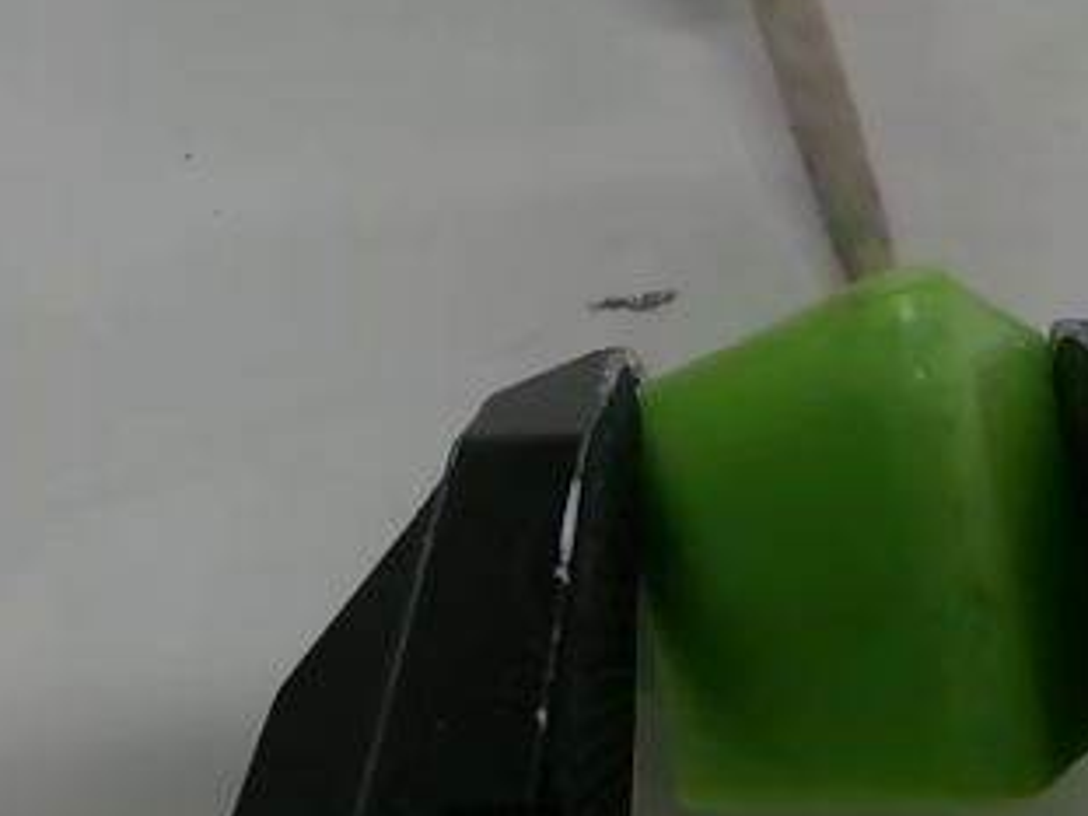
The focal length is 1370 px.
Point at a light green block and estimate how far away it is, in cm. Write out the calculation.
Location: (858, 537)
Edges: (824, 301), (901, 803)
Span in pixels = √((901 − 824)² + (803 − 301)²) = 508 px
Actual span ≈ 3.0 cm
Depth = focal length × actual span ÷ span in pixels = 1370 × 3.0 ÷ 508 = 8.1 cm
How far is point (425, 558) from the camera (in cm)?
7.0
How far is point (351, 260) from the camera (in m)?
0.109
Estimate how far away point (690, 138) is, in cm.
11.3
